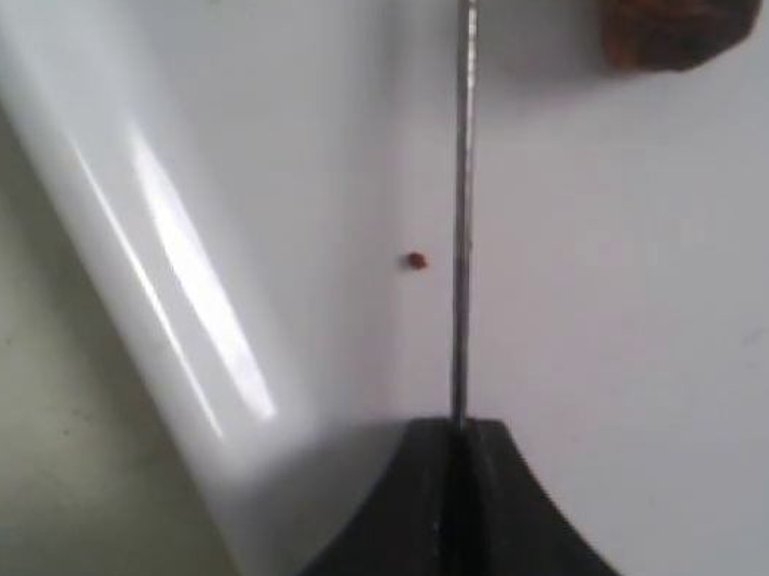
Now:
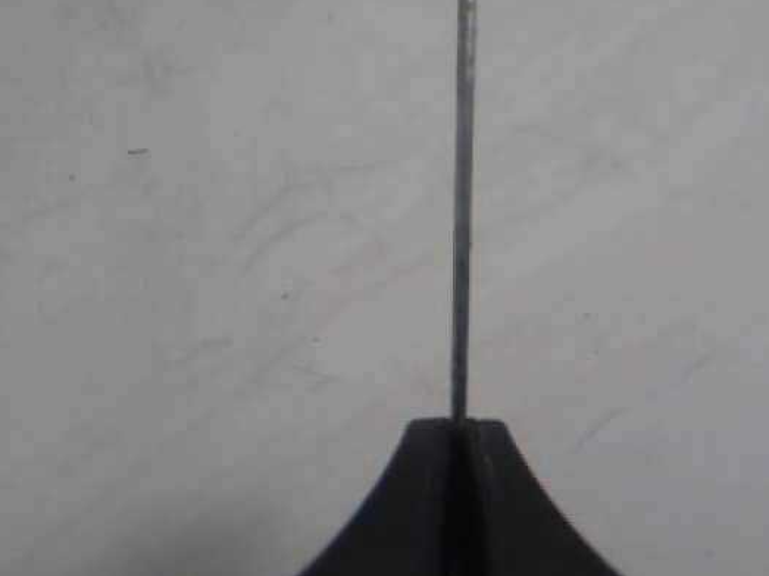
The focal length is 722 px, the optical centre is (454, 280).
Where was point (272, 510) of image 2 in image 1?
out of view
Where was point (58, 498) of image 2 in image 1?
out of view
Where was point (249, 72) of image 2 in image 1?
out of view
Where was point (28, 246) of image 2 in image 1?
out of view
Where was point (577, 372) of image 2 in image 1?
out of view
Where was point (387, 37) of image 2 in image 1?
out of view
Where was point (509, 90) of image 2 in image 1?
out of view
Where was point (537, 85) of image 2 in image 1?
out of view
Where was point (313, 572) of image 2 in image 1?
on the gripper
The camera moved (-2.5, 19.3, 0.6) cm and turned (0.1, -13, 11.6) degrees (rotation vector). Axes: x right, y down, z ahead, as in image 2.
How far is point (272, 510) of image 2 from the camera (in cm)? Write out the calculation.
Same point in image 1: out of view, so can't triangulate
Depth ≈ 17.6 cm
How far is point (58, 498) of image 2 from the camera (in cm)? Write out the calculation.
Same point in image 1: out of view, so can't triangulate
Depth ≈ 18.2 cm
